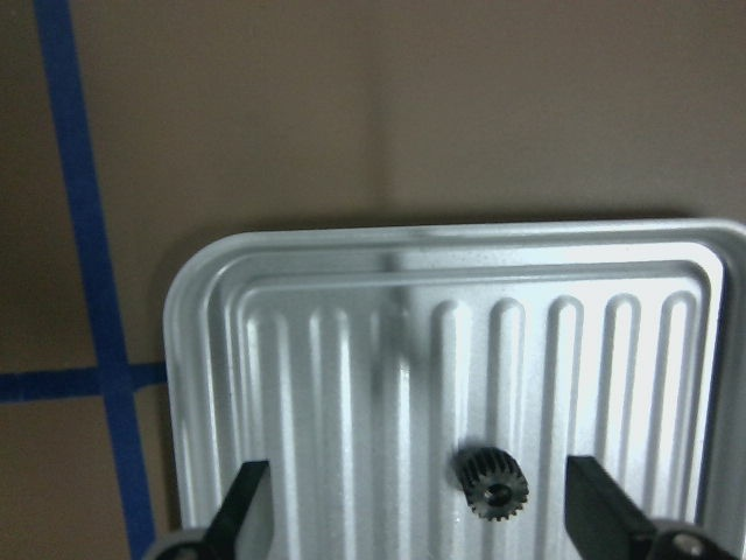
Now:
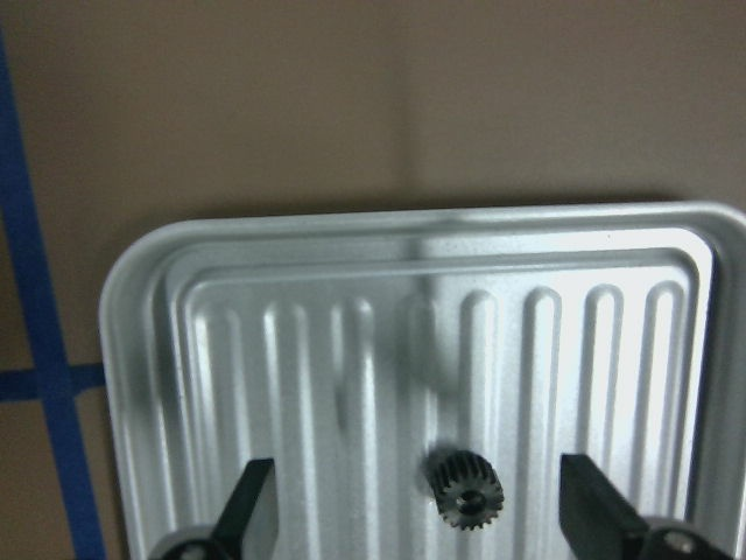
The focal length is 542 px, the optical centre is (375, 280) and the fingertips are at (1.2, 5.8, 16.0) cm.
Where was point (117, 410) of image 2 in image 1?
[175, 406]
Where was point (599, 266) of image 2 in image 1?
[619, 277]
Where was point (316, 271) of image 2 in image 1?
[358, 279]
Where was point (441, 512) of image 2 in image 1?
[470, 504]
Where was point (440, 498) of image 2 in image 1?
[468, 491]
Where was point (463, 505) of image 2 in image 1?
[490, 497]
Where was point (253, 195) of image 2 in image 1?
[301, 210]
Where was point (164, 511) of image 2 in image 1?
[213, 499]
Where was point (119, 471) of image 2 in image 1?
[176, 463]
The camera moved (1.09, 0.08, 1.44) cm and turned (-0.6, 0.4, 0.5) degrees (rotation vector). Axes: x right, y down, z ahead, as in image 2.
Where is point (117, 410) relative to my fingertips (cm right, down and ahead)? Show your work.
Same point in image 1: (175, 406)
Lens distortion: small
Without the rotation = (175, 406) rotated by (0.6, -0.4, -0.5) degrees = (172, 402)
Disparity in x = 172 - 117 = 55 px
Pixels from centre = 172 - 375 = -203 px
Depth = (focal length * move right - pixels from centre * move ahead) / disparity = (542 * 1.09 - (-203) * 1.44) / 55 = (590.78 - (-292.32)) / 55 = 883.1 / 55 = 16.1 cm
Right of the camera = (x - centre x) * depth / focal length = (117 - 375) * 16.1 / 542 = -7.7 cm
Down from the camera = (y - centre y) * depth / focal length = (410 - 280) * 16.1 / 542 = 3.9 cm
From the fingertips = (right, down, depth) - fingertips = (-7.7, 3.9, 16.1) - (1.2, 5.8, 16.0) = (-8.9, -1.9, 0.1) cm
Between the fingers? no
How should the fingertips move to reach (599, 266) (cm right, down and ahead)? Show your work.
Same point in image 1: (619, 277)
Lens distortion: small
Without the rotation = (619, 277) rotated by (0.6, -0.4, -0.5) degrees = (614, 269)
Disparity in x = 614 - 599 = 15 px
Pixels from centre = 614 - 375 = 239 px
Depth = (focal length * move right - pixels from centre * move ahead) / disparity = (542 * 1.09 - 239 * 1.44) / 15 = (590.78 - 344.16) / 15 = 246.62 / 15 = 16.4 cm
Right of the camera = (x - centre x) * depth / focal length = (599 - 375) * 16.4 / 542 = 6.8 cm
Down from the camera = (y - centre y) * depth / focal length = (266 - 280) * 16.4 / 542 = -0.4 cm
From the fingertips = (right, down, depth) - fingertips = (6.8, -0.4, 16.4) - (1.2, 5.8, 16.0) = (5.6, -6.2, 0.4) cm
Between the fingers? no
